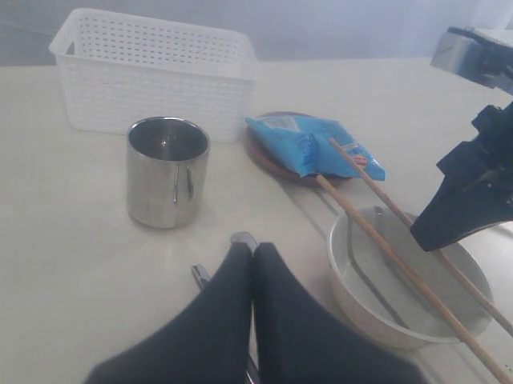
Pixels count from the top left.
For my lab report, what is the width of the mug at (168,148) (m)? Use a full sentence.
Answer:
The mug at (168,148) measures 0.06 meters across.
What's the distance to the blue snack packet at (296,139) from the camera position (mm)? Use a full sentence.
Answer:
Seen from the camera, the blue snack packet at (296,139) lies at a depth of 427 millimeters.
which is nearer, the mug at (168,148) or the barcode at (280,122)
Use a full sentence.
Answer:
Comparing how far the mug at (168,148) and the barcode at (280,122) are from the camera, the nearer is the mug.
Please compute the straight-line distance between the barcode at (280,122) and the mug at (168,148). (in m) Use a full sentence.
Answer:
The direct distance between the barcode at (280,122) and the mug at (168,148) works out to 0.16 meters.
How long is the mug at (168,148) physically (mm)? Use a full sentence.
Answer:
In real life, the mug at (168,148) is about 98 millimeters long.
